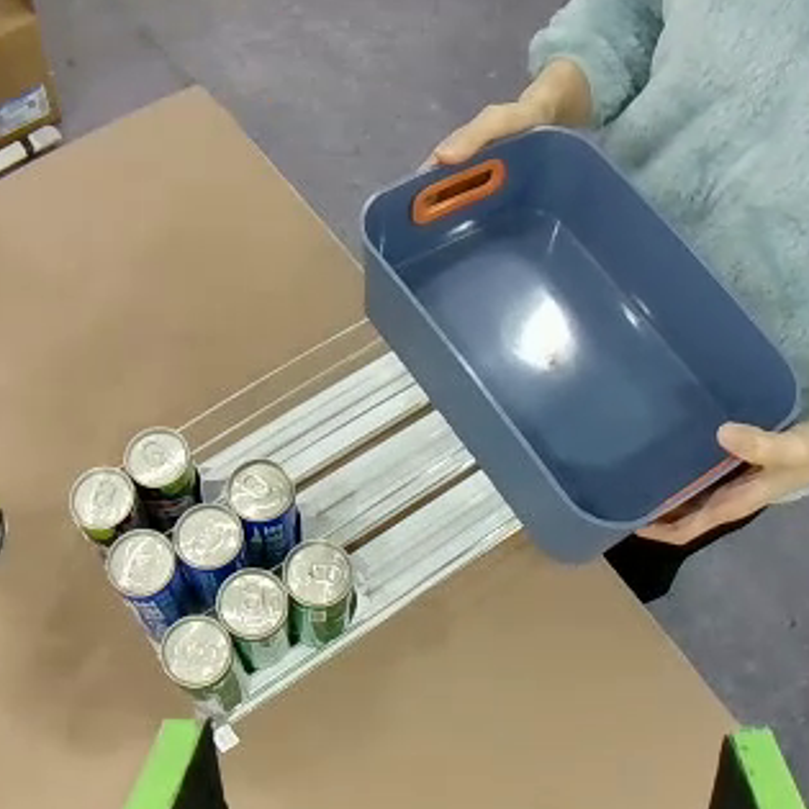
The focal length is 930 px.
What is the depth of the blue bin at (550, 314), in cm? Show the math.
Real size ≈ 29.2 cm
Edge pixels: (451, 170), (690, 491)
Apparent size = √((690 − 451)² + (491 − 170)²) = 400 px
Depth = focal length × real size / apparent size = 930 × 29.2 / 400 = 67.9 cm
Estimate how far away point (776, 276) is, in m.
0.668
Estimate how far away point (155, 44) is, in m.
2.193
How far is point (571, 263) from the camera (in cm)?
72.4
